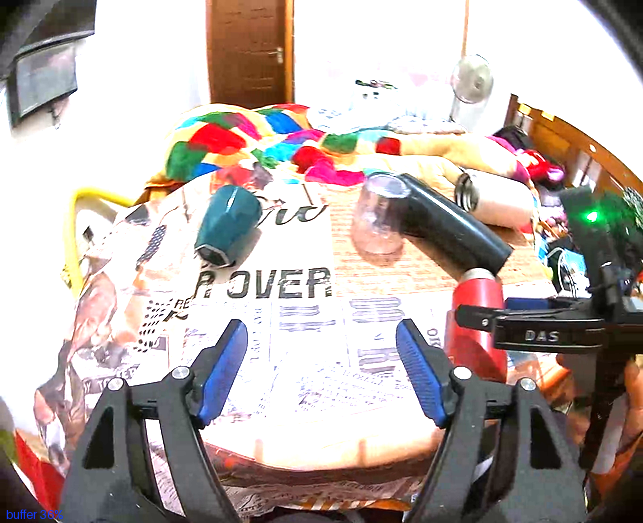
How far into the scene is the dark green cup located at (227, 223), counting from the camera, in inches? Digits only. 10.5
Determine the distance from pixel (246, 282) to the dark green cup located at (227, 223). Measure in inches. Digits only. 2.8
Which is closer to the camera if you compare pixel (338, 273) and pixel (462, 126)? pixel (338, 273)
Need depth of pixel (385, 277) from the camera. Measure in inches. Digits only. 11.0
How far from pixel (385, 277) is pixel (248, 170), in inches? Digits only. 15.2
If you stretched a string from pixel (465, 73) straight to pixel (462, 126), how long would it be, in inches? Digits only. 26.9
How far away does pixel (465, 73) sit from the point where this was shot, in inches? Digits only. 44.8
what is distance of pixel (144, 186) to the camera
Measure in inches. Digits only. 25.6
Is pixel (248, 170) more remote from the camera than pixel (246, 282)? yep
